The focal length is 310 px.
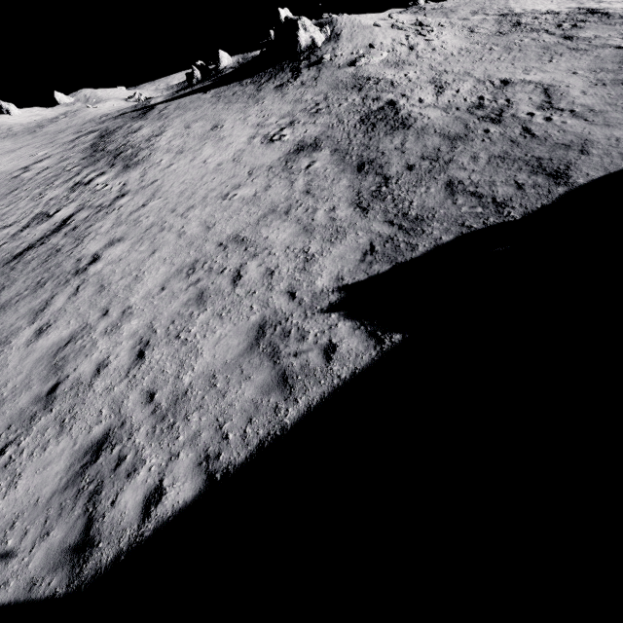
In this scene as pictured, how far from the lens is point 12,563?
16.4 feet

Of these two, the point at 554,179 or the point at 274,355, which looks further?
the point at 554,179

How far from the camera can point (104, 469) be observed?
5.90 metres

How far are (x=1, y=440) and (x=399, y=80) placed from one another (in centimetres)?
2596

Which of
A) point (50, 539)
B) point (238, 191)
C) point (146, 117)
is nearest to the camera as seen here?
point (50, 539)

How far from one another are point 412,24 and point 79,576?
131 feet

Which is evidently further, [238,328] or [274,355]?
[238,328]

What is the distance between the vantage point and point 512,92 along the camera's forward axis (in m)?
15.6

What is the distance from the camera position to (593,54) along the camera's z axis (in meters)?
16.8

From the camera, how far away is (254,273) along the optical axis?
9430 millimetres

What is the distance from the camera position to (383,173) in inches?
486

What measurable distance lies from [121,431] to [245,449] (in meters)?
2.92

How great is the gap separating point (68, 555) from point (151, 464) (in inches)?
61.9

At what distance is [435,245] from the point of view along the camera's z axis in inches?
336

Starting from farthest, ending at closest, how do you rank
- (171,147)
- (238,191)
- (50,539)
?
(171,147) → (238,191) → (50,539)

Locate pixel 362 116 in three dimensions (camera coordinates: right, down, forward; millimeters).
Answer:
(2845, -10867, 17344)

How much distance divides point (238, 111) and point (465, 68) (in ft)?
49.8

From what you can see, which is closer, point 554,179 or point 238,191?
point 554,179

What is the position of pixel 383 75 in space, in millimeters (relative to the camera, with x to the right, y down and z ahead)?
(5003, -16506, 21781)

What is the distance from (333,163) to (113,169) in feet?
45.0

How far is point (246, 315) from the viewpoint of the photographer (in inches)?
323

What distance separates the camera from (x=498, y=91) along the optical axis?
16094 mm

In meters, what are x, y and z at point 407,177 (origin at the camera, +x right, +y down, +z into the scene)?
(3.61, -5.04, 11.73)
